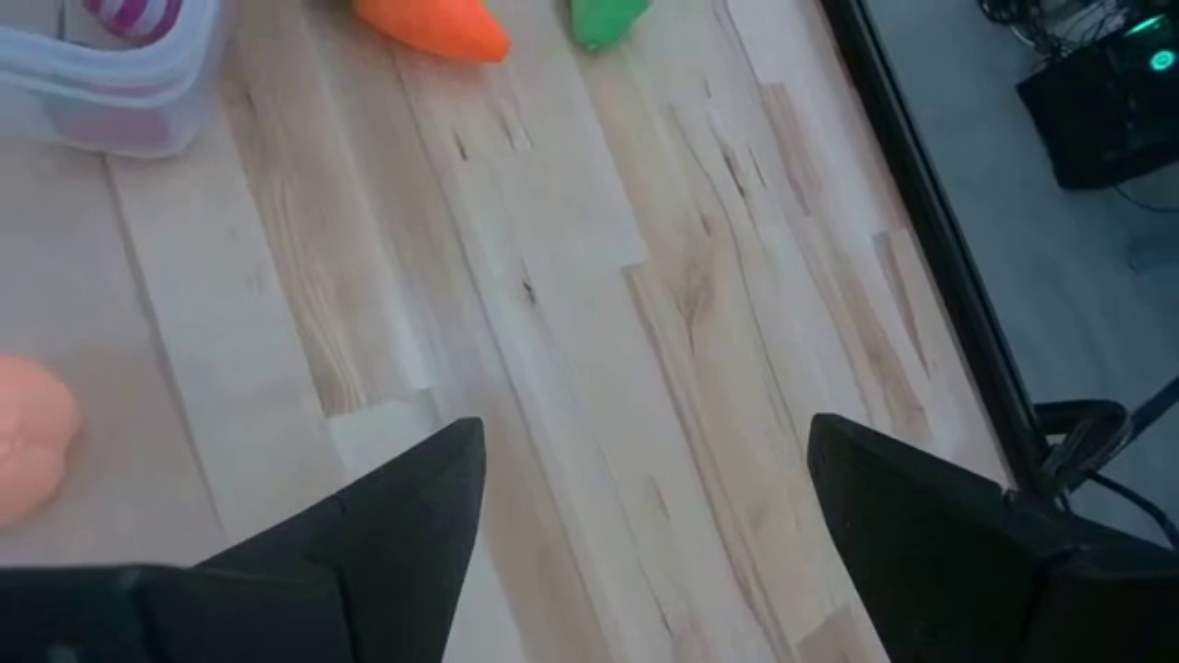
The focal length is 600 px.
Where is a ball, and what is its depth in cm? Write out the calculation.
Pixel: (28, 433)
Endpoints: (41, 365), (41, 507)
Apparent span = 507 - 365 = 142 px
Real span ≈ 4.3 cm
Depth = focal length × real span / apparent span = 600 × 4.3 / 142 = 18.2 cm
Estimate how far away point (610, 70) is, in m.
0.338
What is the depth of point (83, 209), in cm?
21.6
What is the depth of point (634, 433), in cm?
29.4
